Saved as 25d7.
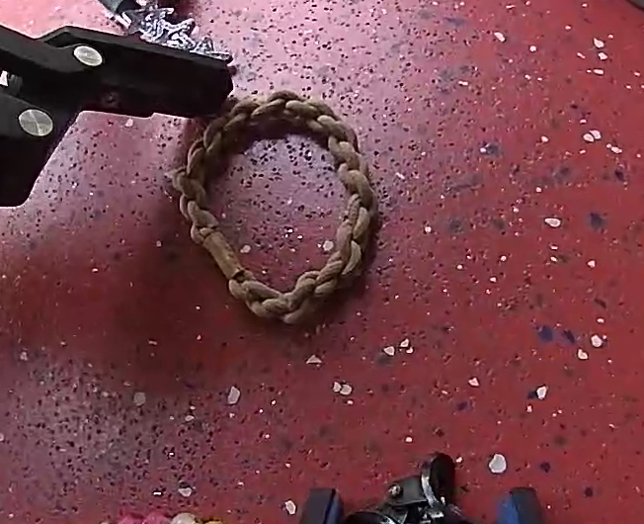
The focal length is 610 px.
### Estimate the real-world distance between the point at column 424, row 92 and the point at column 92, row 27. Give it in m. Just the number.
0.118

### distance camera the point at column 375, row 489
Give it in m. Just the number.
0.124

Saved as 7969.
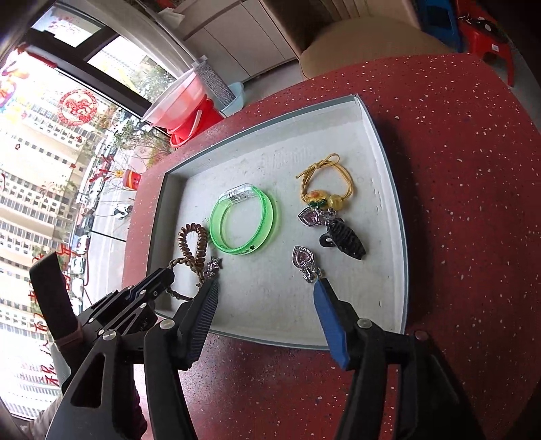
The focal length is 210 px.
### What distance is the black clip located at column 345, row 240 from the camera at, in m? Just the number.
0.145

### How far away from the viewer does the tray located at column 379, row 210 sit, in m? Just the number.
0.152

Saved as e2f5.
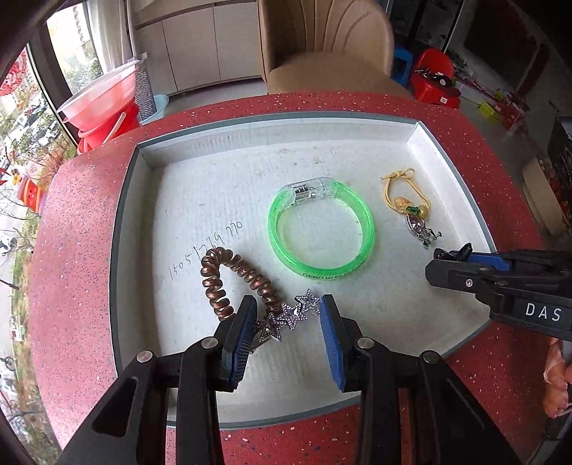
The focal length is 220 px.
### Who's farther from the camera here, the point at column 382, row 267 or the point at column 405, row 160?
point at column 405, row 160

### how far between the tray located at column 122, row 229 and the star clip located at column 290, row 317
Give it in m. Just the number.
0.130

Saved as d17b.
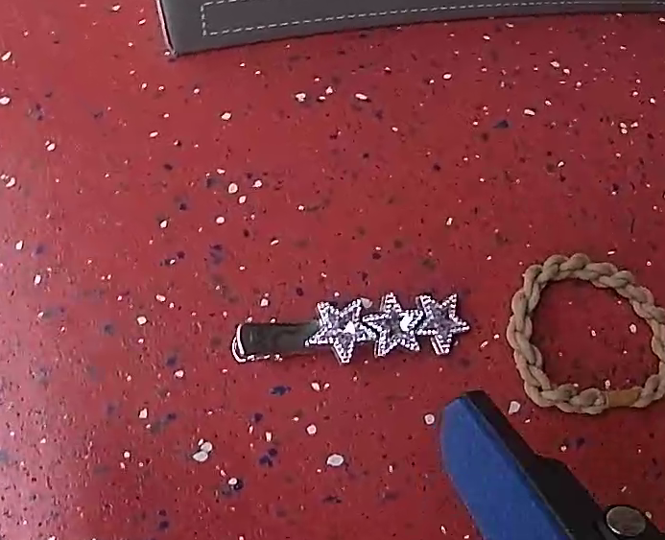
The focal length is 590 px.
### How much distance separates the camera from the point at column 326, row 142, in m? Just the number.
0.180

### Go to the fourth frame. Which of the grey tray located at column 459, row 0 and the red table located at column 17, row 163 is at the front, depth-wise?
red table

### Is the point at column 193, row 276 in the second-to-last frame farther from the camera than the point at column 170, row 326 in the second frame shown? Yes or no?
yes

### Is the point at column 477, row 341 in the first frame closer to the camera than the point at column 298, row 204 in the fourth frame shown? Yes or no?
yes

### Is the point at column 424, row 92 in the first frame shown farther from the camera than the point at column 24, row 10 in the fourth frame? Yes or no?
no

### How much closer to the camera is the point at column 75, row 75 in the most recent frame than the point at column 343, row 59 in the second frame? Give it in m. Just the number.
0.194

